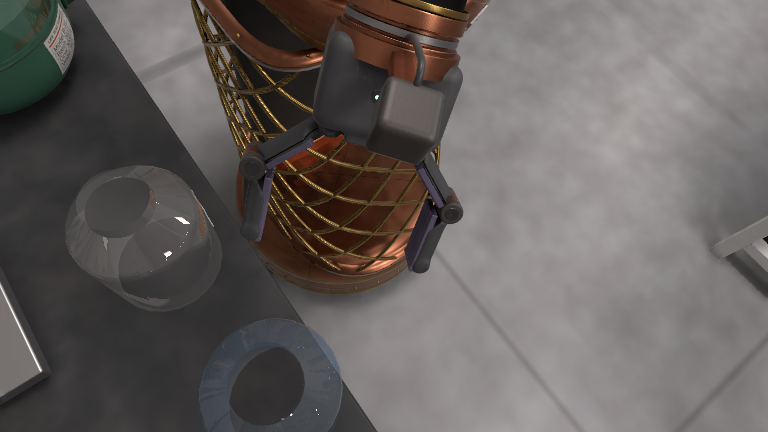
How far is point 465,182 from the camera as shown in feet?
5.265

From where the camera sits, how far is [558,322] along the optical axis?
1440mm

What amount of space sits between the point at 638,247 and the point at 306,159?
104.2 centimetres

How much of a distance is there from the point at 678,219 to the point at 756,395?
0.537 metres

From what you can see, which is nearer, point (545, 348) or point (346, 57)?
point (346, 57)

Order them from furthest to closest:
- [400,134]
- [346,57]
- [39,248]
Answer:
[39,248], [346,57], [400,134]

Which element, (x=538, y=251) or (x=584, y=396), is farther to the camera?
(x=538, y=251)

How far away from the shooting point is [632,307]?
58.15 inches

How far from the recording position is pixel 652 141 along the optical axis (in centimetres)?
173.3

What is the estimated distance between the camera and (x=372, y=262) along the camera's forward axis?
1.212 m

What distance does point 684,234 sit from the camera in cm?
159.2

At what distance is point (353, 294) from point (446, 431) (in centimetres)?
43.1

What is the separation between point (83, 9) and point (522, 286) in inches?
48.51

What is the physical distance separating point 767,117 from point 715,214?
0.503 metres

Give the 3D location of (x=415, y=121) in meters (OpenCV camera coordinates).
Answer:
(0.012, -0.035, 0.187)

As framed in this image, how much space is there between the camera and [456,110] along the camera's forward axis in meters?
1.719

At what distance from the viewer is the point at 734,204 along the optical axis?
165.5 centimetres

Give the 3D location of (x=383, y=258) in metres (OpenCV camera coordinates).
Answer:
(-0.001, 0.103, 1.223)

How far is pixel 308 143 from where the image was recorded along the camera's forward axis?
28.2 cm

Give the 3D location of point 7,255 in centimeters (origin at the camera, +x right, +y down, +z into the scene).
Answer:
(-39.3, 4.1, 52.9)

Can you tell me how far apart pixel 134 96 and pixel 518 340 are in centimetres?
115.1

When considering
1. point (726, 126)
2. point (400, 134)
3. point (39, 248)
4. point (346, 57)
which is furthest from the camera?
point (726, 126)

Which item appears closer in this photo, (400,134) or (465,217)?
(400,134)
